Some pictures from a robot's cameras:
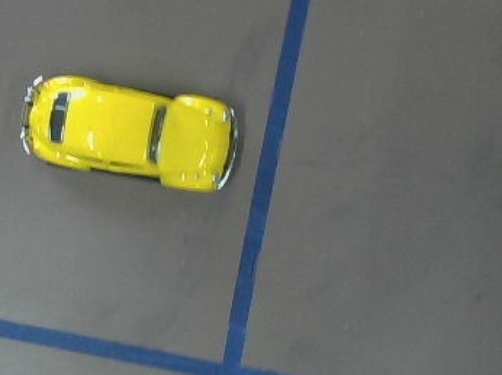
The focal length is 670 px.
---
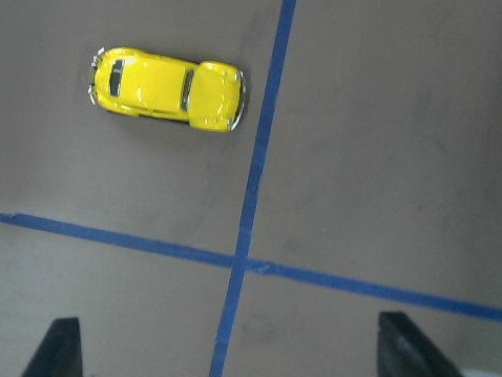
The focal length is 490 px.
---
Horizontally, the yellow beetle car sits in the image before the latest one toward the left.
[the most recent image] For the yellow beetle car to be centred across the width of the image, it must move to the right.
